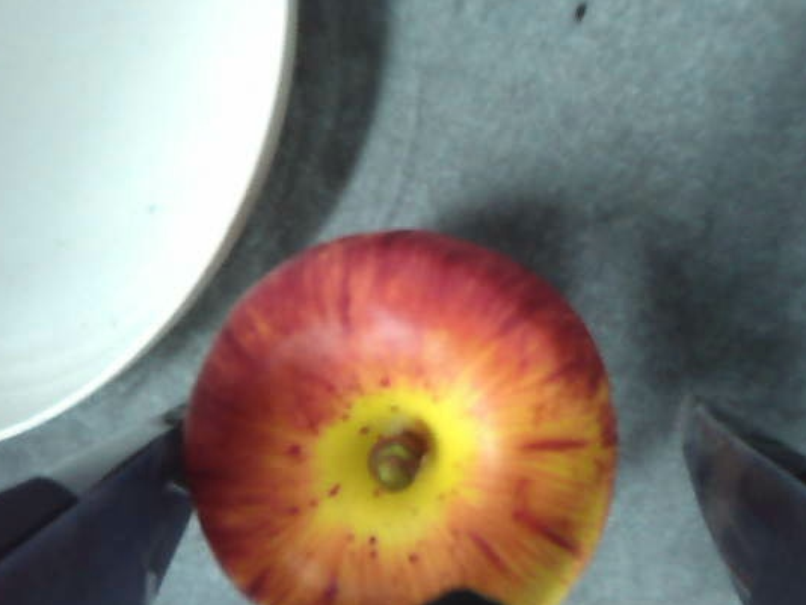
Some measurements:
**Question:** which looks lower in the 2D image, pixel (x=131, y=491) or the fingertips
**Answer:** pixel (x=131, y=491)

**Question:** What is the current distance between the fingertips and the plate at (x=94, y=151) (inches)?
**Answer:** 4.8 in

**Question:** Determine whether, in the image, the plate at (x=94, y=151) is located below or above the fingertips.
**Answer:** above

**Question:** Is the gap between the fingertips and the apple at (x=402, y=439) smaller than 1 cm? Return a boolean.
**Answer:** false

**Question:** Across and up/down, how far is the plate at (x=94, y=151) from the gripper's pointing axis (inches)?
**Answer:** left by 3.7 in, up by 1.6 in

